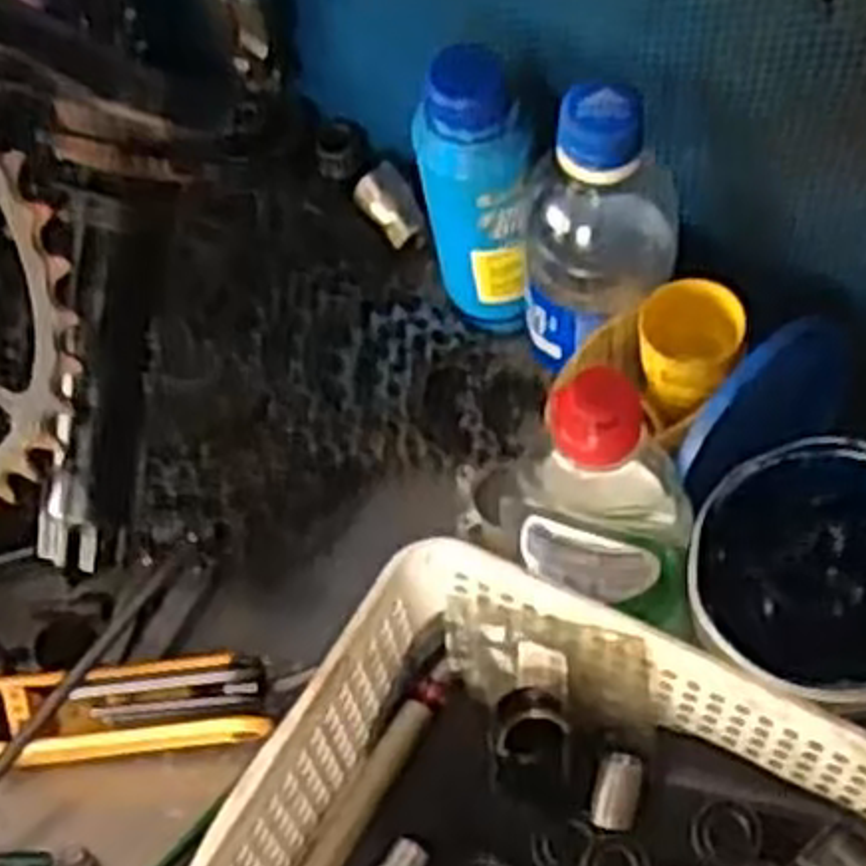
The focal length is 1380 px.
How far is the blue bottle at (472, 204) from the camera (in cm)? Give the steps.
Opposite edges: (472, 44), (472, 323)
True span ≈ 11.6 cm
Span in pixels = 323 − 44 = 279 px
Distance = focal length × true span / span in pixels = 1380 × 11.6 / 279 = 57.4 cm
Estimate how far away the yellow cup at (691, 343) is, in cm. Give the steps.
Opposite edges: (682, 278), (682, 420)
True span ≈ 5.6 cm
Span in pixels = 420 − 278 = 142 px
Distance = focal length × true span / span in pixels = 1380 × 5.6 / 142 = 54.4 cm
